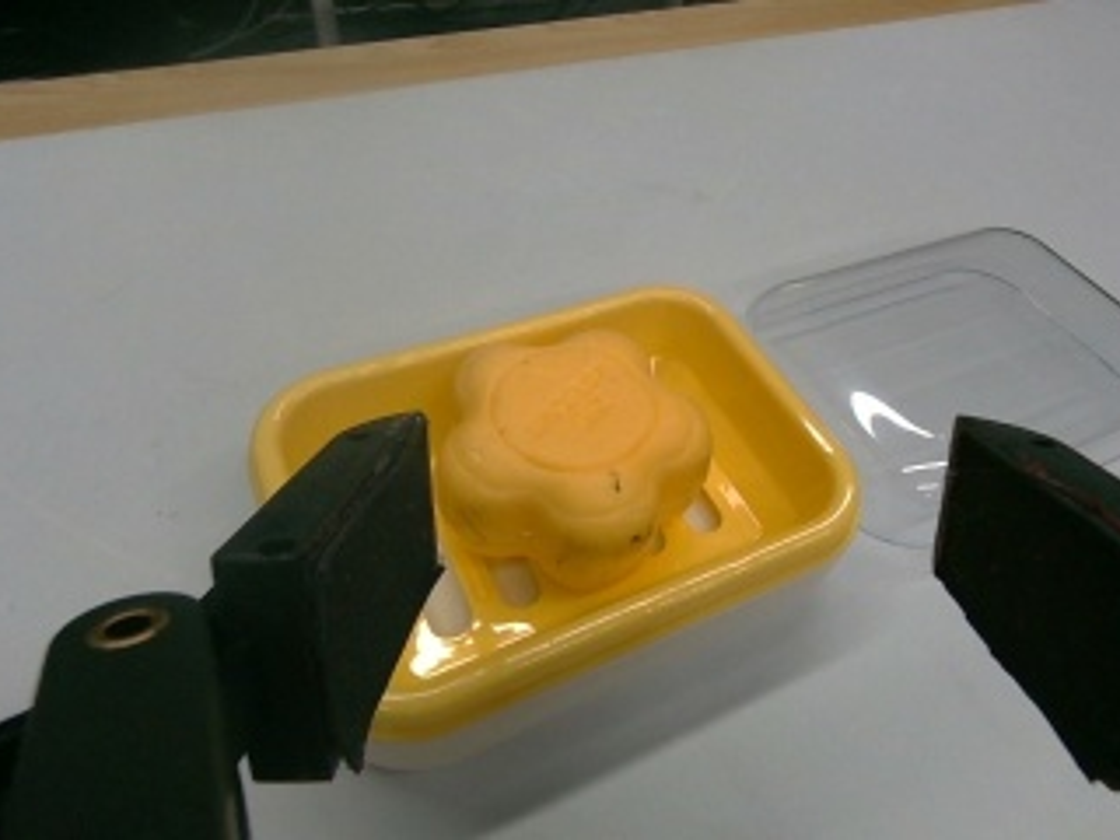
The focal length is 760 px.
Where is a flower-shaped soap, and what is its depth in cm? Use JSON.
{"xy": [572, 460], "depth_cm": 16.4}
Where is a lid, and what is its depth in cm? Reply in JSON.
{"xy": [953, 327], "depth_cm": 27.6}
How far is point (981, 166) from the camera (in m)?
0.352
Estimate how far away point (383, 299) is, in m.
0.256
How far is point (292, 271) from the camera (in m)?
0.261
